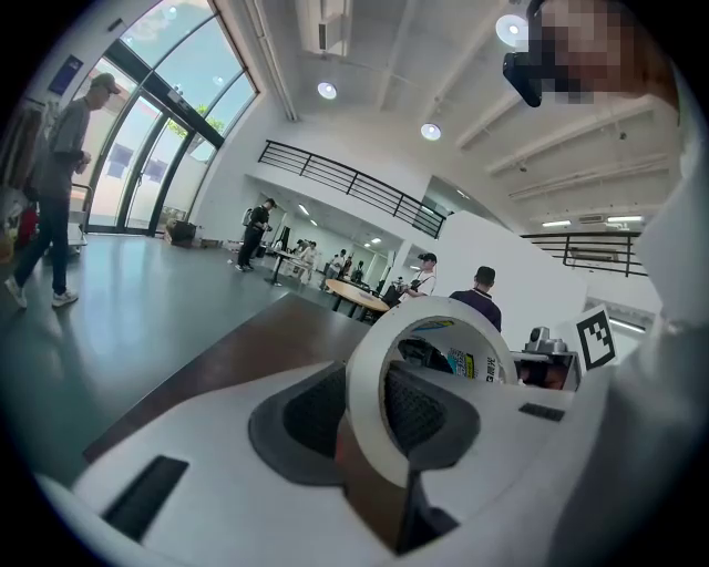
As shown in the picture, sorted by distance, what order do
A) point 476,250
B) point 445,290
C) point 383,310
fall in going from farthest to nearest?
point 445,290, point 476,250, point 383,310

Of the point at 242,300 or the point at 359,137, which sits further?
the point at 359,137

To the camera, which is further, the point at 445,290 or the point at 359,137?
the point at 359,137

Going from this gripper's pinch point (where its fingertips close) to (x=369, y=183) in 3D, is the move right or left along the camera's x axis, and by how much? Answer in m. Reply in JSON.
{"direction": "right", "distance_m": 0.356}

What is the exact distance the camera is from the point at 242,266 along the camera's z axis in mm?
3638

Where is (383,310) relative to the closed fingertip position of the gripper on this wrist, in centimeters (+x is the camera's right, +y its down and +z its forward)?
(34.4, 35.1, 207.6)

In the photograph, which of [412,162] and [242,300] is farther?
[412,162]

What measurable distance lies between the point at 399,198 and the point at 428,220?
1180mm

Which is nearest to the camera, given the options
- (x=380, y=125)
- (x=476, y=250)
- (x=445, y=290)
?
(x=476, y=250)

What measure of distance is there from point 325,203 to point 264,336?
4.754 m

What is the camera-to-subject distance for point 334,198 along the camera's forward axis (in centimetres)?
460.7

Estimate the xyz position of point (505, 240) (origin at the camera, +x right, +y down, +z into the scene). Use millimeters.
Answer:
(2798, -747, 2507)

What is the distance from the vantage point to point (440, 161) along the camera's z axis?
465.3 centimetres

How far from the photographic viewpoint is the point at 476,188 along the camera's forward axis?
15.864 feet

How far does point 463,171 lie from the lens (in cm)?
470.3

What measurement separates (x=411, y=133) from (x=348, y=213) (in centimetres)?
367.9

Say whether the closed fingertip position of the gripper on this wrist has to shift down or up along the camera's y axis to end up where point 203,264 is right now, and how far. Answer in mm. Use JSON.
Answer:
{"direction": "up", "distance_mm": 389}

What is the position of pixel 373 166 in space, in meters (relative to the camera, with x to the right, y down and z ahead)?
(0.513, -3.550, 4.619)

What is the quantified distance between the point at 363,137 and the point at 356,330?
19.722 feet

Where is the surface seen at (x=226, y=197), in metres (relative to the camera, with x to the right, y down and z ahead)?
(-3.796, -2.406, 3.838)

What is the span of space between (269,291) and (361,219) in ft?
10.505

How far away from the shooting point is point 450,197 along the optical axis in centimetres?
551.2

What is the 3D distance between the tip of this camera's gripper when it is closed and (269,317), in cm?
74.4

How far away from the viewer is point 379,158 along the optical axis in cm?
459.1

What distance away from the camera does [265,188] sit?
17.322 ft

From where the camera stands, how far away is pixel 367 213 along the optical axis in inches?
186.86

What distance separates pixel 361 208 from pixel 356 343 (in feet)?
15.014
